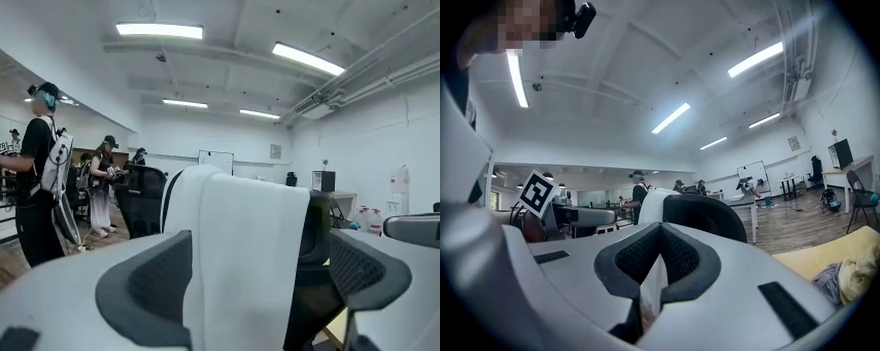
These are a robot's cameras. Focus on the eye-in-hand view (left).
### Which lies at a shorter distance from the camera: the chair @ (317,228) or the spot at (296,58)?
The chair @ (317,228).

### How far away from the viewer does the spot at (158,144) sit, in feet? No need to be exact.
Approx. 18 ft.

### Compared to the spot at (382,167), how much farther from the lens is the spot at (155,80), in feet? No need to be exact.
Approx. 7 ft.

